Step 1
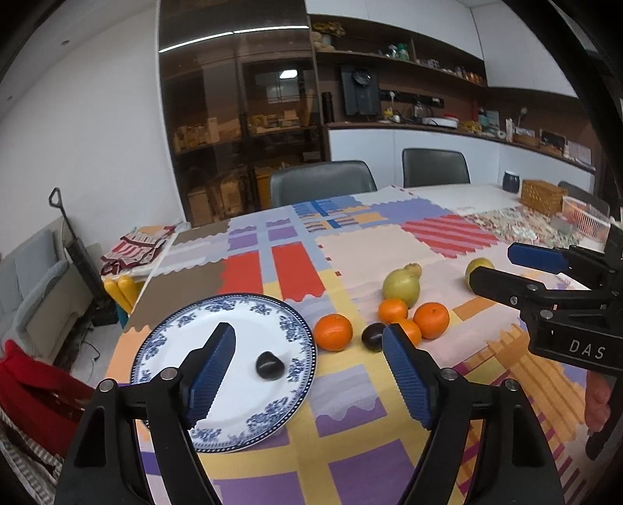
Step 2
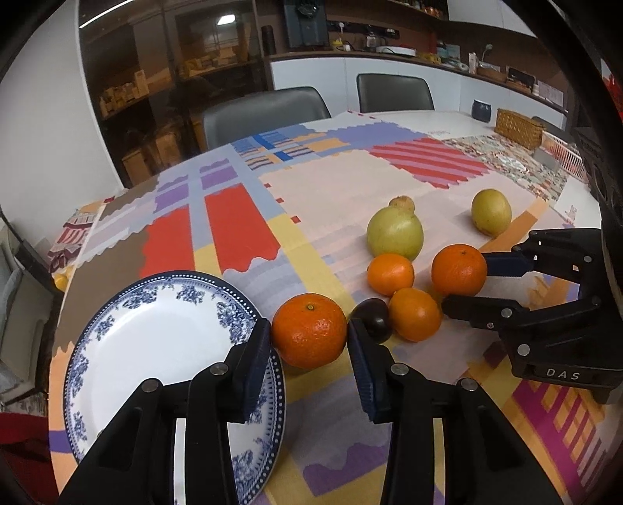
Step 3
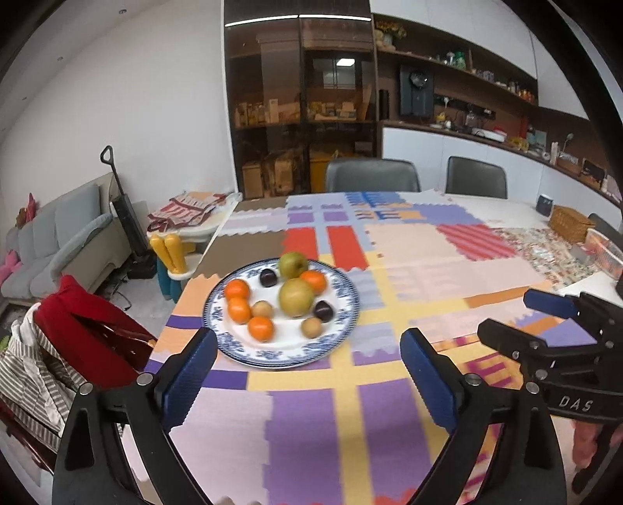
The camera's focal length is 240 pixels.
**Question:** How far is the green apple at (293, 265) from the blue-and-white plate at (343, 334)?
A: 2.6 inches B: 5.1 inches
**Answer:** B

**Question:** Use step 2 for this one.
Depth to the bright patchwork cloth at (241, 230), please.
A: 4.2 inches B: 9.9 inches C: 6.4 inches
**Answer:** B

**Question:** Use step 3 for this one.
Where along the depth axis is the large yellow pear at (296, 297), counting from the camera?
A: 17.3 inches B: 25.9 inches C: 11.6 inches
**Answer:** C

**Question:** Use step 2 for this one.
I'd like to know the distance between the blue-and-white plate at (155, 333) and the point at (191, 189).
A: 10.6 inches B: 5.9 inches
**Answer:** A

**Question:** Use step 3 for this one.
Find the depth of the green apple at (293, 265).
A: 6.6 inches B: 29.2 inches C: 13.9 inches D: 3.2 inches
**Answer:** C

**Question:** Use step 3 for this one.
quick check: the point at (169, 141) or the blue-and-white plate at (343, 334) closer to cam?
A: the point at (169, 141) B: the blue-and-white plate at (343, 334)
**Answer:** B

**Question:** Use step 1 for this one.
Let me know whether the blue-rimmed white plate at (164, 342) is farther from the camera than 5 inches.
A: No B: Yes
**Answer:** B

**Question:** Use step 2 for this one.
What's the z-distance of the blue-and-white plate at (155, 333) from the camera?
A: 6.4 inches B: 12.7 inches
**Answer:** A

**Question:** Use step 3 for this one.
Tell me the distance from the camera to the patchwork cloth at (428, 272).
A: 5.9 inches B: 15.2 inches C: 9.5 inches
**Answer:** B

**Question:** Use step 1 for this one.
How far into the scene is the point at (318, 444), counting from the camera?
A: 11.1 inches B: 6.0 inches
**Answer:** B

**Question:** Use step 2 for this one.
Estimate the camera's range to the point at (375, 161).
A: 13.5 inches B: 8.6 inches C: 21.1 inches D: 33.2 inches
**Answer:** A

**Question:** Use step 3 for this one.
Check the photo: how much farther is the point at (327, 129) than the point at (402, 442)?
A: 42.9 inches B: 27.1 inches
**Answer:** A

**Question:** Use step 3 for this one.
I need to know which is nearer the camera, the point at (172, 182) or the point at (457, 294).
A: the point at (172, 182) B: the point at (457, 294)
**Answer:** B

